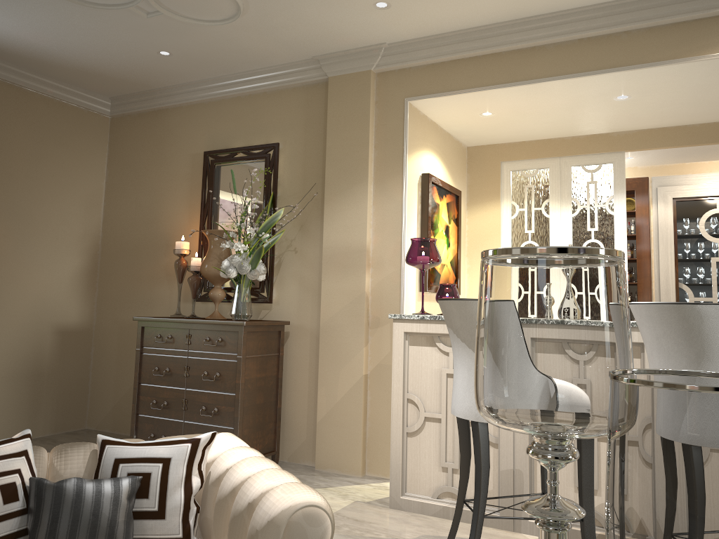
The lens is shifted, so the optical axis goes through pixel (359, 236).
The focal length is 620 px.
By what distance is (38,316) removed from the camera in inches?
161

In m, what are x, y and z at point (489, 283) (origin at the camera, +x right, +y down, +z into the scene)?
(0.21, 0.08, 1.00)

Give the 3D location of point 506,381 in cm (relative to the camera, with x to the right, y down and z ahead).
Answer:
(22, 22, 95)

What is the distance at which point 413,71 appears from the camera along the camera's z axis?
11.5 ft

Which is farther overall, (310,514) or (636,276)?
(636,276)

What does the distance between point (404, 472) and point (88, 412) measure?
2.64 meters

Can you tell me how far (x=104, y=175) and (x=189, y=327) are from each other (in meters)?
1.75

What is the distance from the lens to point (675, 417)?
2.38ft

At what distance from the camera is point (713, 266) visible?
5.01 m

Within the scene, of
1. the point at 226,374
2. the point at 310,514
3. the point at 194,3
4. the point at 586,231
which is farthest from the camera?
the point at 586,231

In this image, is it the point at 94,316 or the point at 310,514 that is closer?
the point at 310,514

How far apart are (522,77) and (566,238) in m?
1.30

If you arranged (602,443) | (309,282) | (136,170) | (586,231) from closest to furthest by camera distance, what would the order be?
(602,443) < (309,282) < (586,231) < (136,170)

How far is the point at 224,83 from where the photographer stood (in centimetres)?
411

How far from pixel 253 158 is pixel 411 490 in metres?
2.18

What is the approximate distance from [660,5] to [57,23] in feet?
10.1

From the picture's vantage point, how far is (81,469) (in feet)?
4.69

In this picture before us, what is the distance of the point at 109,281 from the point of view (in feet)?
14.6

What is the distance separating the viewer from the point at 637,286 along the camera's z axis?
521 centimetres

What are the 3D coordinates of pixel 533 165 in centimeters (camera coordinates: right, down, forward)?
(119, -48, 423)

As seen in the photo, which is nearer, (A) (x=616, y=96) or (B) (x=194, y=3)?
(B) (x=194, y=3)

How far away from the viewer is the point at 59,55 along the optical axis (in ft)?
12.4

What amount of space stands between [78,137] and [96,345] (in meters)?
1.48
